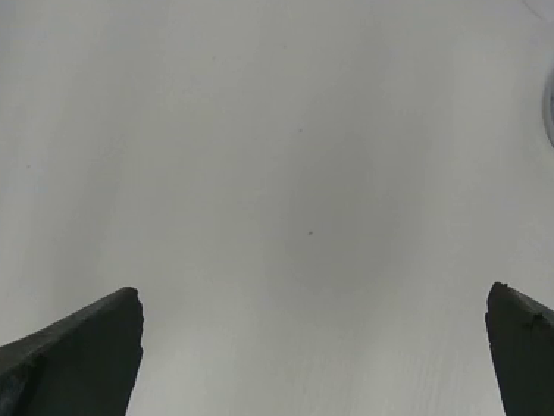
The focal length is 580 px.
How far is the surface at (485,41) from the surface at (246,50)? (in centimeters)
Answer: Close to 21.8 centimeters.
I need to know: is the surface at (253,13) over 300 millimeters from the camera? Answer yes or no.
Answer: yes
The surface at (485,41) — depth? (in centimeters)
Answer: Roughly 48.3 centimeters.
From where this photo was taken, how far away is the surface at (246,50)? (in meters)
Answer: 0.549 meters or so.
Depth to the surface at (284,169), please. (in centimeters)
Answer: The surface at (284,169) sits about 51.6 centimeters away.
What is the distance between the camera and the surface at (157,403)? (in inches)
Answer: It's 20.1 inches away.
